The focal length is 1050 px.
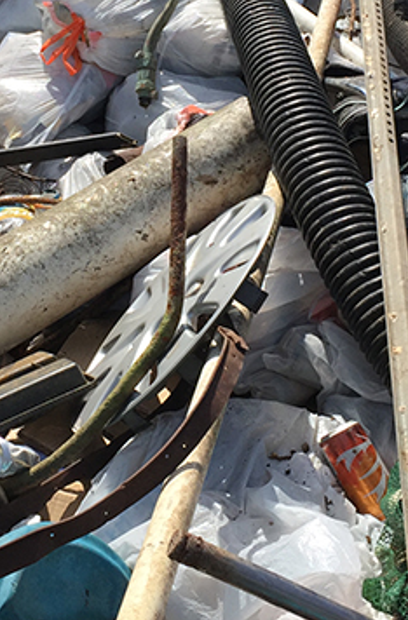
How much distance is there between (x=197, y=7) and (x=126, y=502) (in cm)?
216

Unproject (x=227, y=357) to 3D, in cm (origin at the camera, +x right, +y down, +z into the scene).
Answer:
(5, 10, 242)

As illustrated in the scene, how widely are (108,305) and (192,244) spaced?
0.30 meters

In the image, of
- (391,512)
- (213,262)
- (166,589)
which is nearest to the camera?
(166,589)

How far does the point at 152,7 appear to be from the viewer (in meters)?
3.74

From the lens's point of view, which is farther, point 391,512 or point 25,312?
point 25,312

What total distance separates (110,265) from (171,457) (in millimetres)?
798

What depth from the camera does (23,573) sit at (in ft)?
6.67

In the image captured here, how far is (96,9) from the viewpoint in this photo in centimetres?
369

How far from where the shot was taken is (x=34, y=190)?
3485mm

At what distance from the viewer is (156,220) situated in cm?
290

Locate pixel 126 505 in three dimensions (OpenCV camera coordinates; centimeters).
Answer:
(-16, 38, 218)

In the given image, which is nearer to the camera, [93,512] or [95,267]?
[93,512]

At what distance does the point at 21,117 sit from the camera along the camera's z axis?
3682 millimetres

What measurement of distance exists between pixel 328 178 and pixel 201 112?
2.79 ft

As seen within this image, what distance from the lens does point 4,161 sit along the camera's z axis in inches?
134

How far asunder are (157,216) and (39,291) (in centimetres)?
39

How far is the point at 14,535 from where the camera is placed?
6.77ft

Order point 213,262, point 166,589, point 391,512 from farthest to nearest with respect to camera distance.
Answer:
1. point 213,262
2. point 391,512
3. point 166,589

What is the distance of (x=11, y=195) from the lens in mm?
3385

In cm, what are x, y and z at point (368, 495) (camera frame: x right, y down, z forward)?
(37, 41, 247)

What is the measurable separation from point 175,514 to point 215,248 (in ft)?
3.15
